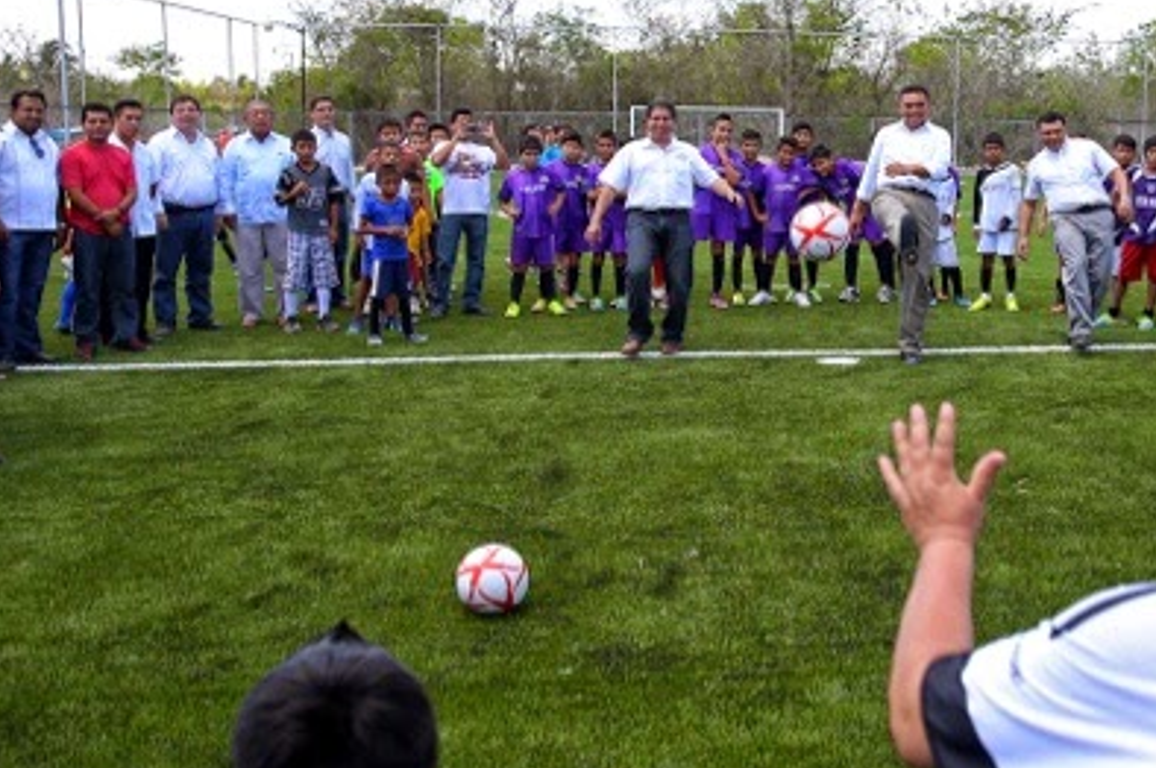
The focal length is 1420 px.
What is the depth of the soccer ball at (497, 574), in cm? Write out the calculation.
Opposite edges: (454, 579), (530, 579)
Actual size ~ 27.9 cm
Apparent size = 530 - 454 = 76 px
Distance from the camera = focal length * actual size / apparent size = 1420 * 27.9 / 76 = 521.3 cm
